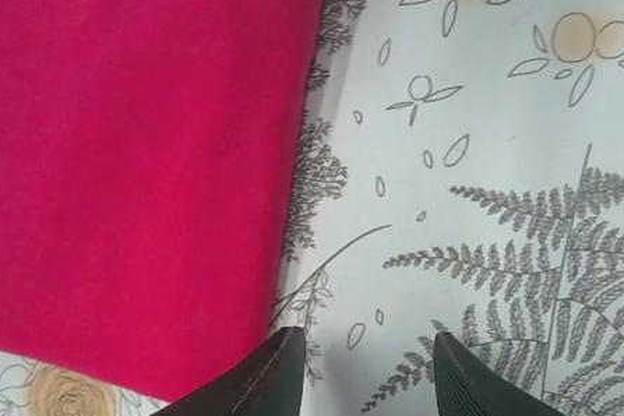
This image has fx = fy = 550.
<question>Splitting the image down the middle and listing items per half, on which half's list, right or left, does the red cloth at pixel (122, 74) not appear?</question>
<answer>right</answer>
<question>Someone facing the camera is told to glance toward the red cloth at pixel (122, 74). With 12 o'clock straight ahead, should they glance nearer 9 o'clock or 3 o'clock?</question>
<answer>3 o'clock</answer>
